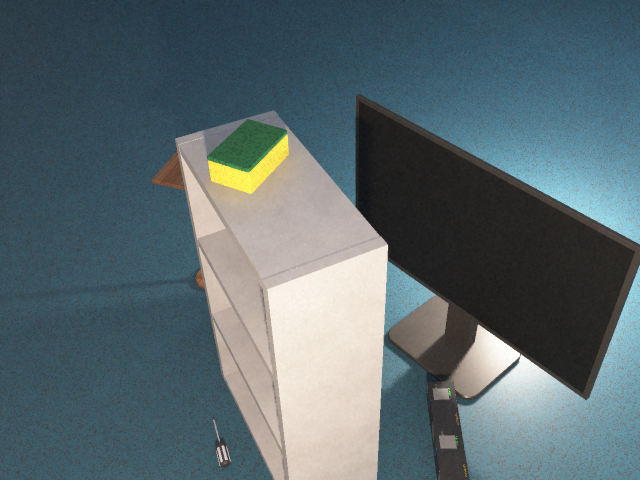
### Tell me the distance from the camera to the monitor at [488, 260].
3.9 ft.

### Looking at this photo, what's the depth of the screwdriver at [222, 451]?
4.0 ft.

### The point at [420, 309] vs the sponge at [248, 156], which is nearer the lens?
The sponge at [248, 156].

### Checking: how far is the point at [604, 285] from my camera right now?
3.4 ft.

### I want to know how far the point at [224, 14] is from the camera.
8.3 ft.

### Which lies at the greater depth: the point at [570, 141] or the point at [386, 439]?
The point at [570, 141].

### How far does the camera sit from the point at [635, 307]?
4.8 ft.

